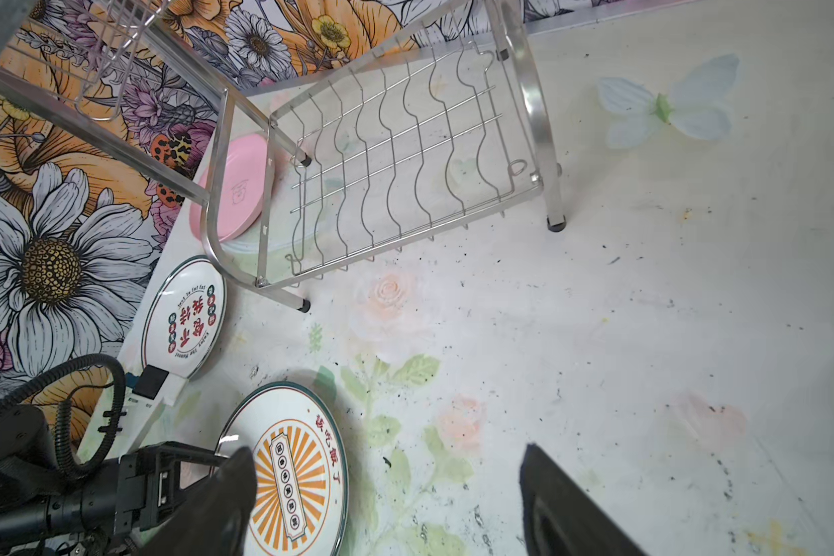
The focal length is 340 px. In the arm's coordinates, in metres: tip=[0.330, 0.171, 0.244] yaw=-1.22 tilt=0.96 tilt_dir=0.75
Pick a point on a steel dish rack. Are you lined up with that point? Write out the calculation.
Steel dish rack: pixel (411, 144)
Spot straight below the gripper: (517, 435)
Error right in the picture ≈ -0.084 m
Error up in the picture ≈ 0.324 m
Picture right, in the arm's axes = (cos(yaw), sin(yaw)) = (cos(-1.22), sin(-1.22)) = (0.344, -0.939)
Picture up, in the arm's axes = (-sin(yaw), cos(yaw)) = (0.939, 0.344)
Move = error right · picture right + error up · picture up = -0.084 · (0.344, -0.939) + 0.324 · (0.939, 0.344) = (0.275, 0.190) m
Goal = tip + move = (0.330, 0.171) + (0.275, 0.190) = (0.605, 0.361) m
Length of the move = √(0.275² + 0.190²) = 0.334 m
Lined up (within 0.02 m)? 0.334 ≥ 0.02, so no
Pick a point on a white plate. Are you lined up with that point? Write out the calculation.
White plate: pixel (281, 423)
Spot straight below the gripper: (517, 435)
Error right in the picture ≈ -0.267 m
Error up in the picture ≈ 0.010 m
Picture right, in the arm's axes = (cos(yaw), sin(yaw)) = (cos(-1.22), sin(-1.22)) = (0.344, -0.939)
Picture up, in the arm's axes = (-sin(yaw), cos(yaw)) = (0.939, 0.344)
Move = error right · picture right + error up · picture up = -0.267 · (0.344, -0.939) + 0.010 · (0.939, 0.344) = (-0.082, 0.254) m
Goal = tip + move = (0.330, 0.171) + (-0.082, 0.254) = (0.248, 0.425) m
Length of the move = √((-0.082)² + 0.254²) = 0.267 m
Lined up (within 0.02 m)? 0.267 ≥ 0.02, so no
